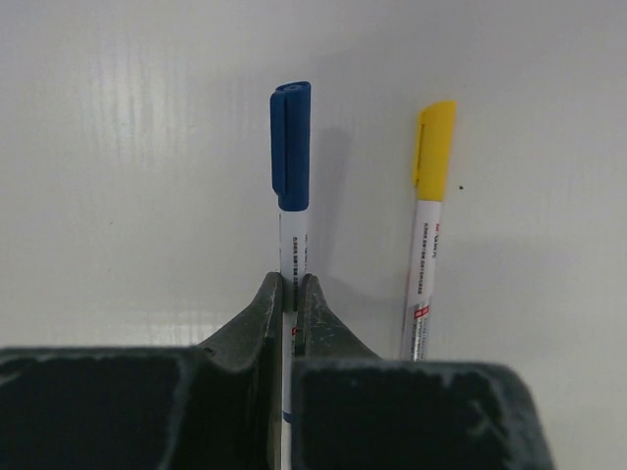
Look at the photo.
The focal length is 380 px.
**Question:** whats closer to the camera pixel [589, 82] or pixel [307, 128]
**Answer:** pixel [307, 128]

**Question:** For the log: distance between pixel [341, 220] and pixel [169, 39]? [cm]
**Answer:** approx. 10.4 cm

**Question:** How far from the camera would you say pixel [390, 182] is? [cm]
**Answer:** approx. 16.8 cm

